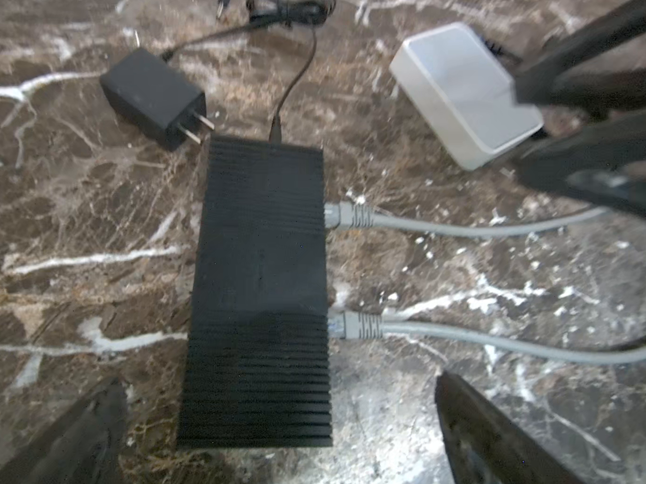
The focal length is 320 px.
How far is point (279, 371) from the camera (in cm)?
14.3
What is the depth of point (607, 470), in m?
0.176
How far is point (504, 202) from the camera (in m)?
0.230
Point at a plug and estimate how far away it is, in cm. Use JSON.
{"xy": [150, 93], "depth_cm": 17.9}
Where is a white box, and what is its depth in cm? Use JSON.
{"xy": [456, 82], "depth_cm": 23.3}
